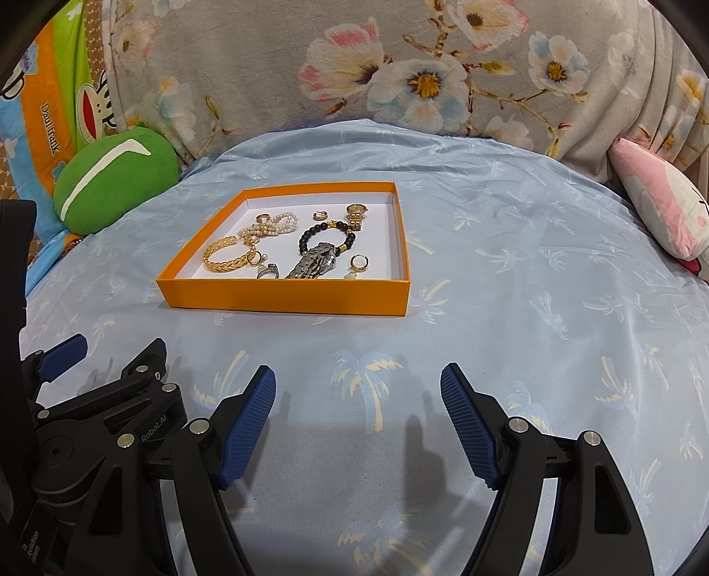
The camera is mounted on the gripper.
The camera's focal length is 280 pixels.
Question: What is the distance between the camera and the spot at pixel (553,337)? Answer in a sentence.
Answer: The spot at pixel (553,337) sits about 16.8 centimeters away.

Question: Hey, which is nearer the camera, the spot at pixel (446,304) or the spot at pixel (530,205)? Tell me briefly.
Answer: Closer: the spot at pixel (446,304)

Question: how far between the spot at pixel (194,405) and the spot at pixel (446,304)
Answer in a sentence.
Answer: It comes to 18.9 centimeters.

Question: Is the spot at pixel (278,444) more than 20 centimeters from where the picture was taken? Yes or no?
Answer: no

Question: From this vantage point, how far off is the spot at pixel (159,449)? Tell me briefly.
Answer: Roughly 6.1 centimeters.

Question: The spot at pixel (194,405) vs the spot at pixel (282,293), which is nearer the lens? Tell me briefly.
Answer: Closer: the spot at pixel (194,405)

